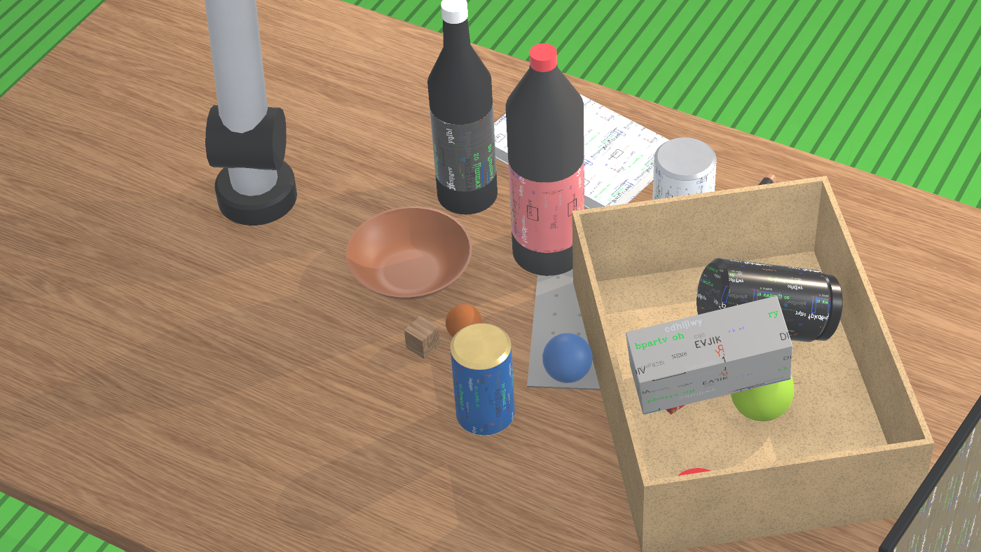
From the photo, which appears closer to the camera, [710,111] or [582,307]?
[582,307]

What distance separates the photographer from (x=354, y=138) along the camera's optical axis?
7.980 ft

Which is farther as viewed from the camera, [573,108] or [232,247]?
[232,247]

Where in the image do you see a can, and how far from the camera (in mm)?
(483,379), 2010 mm

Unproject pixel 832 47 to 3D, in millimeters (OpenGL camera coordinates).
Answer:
(711, 474, -3894)

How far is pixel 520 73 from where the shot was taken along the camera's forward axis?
2507 mm

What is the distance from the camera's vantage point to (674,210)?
7.103 ft

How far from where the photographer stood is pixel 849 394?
2097 millimetres

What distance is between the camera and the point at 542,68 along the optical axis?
2.048 meters

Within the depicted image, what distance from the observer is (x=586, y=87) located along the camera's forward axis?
2482mm

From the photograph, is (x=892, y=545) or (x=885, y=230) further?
(x=885, y=230)

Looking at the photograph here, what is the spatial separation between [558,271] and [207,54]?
640mm

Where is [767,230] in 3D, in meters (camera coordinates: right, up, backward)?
(0.328, 0.053, -2.214)

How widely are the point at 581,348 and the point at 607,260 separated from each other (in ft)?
0.503

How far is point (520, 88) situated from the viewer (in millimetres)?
2081

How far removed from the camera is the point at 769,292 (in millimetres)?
2041

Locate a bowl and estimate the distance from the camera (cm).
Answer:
(408, 252), 228.1 cm

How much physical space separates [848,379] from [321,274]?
2.093 feet

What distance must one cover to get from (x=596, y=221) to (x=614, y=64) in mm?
1775
